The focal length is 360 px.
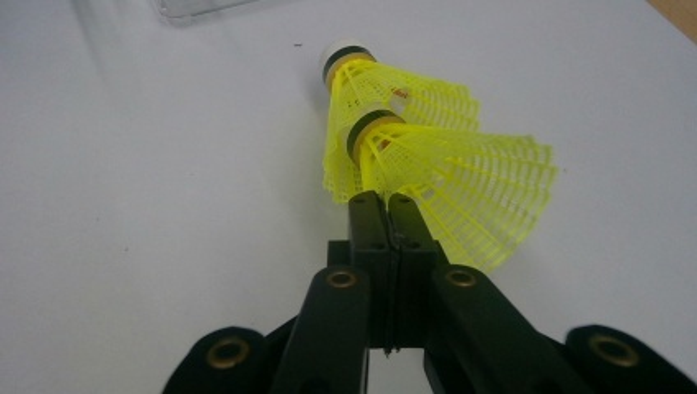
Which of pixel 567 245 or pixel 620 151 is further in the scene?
pixel 620 151

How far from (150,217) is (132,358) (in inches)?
2.15

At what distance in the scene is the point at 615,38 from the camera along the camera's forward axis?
0.756ft

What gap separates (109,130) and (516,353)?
7.18 inches

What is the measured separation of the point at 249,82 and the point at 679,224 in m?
0.230

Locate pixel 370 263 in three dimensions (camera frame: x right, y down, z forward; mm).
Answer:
(5, 14, 77)

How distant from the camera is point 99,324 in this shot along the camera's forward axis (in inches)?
5.19

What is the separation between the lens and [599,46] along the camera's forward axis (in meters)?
0.226

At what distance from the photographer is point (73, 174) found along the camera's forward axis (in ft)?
0.501

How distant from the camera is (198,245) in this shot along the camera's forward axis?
147 mm

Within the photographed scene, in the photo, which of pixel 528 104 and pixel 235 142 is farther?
pixel 528 104

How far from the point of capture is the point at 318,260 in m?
0.151

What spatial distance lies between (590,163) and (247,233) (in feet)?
0.586

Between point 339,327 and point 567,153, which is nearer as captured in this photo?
point 339,327

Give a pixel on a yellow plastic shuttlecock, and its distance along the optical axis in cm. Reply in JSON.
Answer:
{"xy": [459, 186], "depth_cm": 14.1}

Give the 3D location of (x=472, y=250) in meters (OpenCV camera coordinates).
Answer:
(0.050, 0.022, 0.144)

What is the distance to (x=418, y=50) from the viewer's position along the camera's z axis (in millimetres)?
206

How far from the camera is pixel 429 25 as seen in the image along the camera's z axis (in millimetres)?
215
